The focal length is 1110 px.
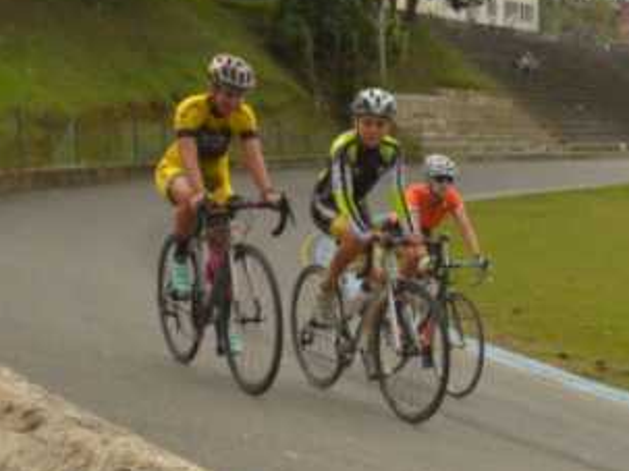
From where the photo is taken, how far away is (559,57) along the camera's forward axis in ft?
233

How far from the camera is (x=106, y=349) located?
25.4ft

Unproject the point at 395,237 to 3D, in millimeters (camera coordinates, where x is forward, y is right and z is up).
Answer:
(6418, 469, -12)

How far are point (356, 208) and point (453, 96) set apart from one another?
46760 mm

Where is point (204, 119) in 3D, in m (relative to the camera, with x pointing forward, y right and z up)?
(6.66, -0.65, 0.69)

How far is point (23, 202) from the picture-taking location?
2050cm

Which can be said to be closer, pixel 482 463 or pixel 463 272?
pixel 482 463

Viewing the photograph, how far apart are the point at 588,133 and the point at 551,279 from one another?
1793 inches

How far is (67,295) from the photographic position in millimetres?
10069

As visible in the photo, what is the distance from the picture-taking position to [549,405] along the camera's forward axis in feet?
22.8

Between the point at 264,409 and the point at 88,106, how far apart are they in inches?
1073

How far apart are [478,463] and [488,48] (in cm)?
6168

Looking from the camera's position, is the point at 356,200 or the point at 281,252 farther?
the point at 281,252

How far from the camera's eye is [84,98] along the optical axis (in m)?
32.8

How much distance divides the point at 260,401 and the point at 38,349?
1.94m

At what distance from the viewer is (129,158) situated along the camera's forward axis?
28.9m

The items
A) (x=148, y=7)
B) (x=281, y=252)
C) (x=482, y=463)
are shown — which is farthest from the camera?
(x=148, y=7)

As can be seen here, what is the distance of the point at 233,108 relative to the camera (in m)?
6.61

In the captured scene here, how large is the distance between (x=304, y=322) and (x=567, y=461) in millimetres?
2278

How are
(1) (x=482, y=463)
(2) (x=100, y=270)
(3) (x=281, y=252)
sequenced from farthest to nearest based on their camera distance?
(3) (x=281, y=252) > (2) (x=100, y=270) > (1) (x=482, y=463)

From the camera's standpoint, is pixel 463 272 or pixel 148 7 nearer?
pixel 463 272

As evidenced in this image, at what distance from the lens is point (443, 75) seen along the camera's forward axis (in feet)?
180

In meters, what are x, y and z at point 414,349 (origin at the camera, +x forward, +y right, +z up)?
(6.32, 0.57, -0.65)
